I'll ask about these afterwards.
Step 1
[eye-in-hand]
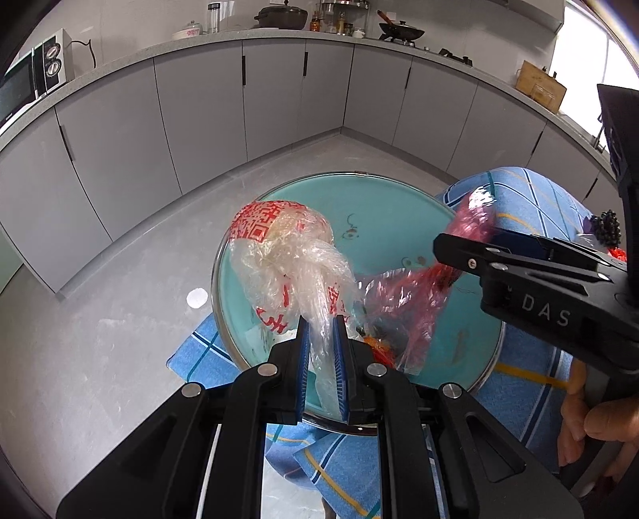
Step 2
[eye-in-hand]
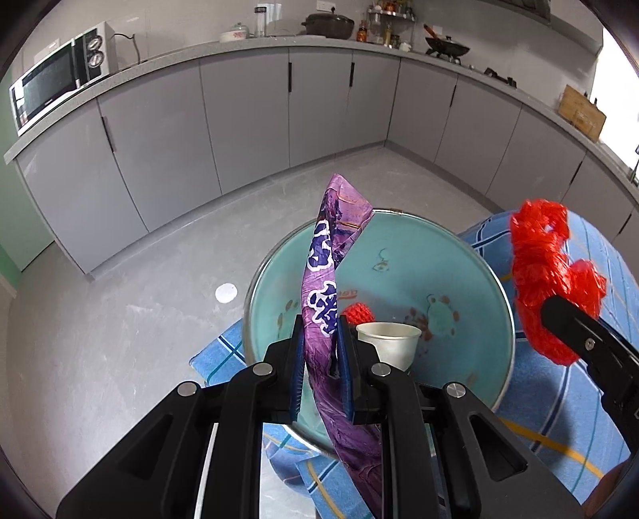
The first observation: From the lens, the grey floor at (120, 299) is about 29 inches away.
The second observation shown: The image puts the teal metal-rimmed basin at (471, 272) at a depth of 8 inches.
